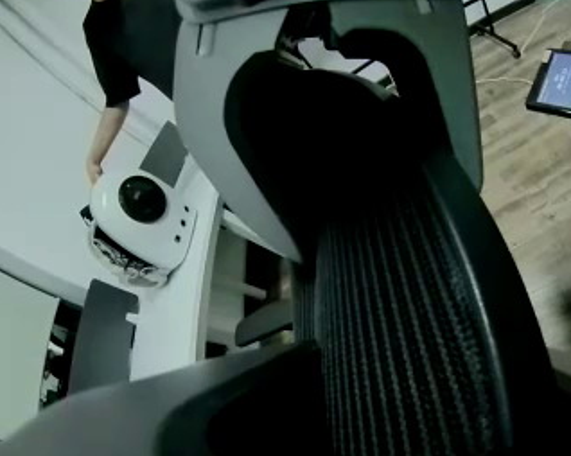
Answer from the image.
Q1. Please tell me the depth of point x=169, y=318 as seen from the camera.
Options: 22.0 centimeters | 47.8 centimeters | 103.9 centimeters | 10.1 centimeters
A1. 103.9 centimeters

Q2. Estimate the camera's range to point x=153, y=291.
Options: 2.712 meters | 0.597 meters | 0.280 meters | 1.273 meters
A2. 1.273 meters

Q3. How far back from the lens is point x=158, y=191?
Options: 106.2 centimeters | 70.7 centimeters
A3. 106.2 centimeters

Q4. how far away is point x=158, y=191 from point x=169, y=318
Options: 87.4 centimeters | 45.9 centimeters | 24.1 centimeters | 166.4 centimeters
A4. 45.9 centimeters

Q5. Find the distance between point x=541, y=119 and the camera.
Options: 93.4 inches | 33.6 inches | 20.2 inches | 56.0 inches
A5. 33.6 inches

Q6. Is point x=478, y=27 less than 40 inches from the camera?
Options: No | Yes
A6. No

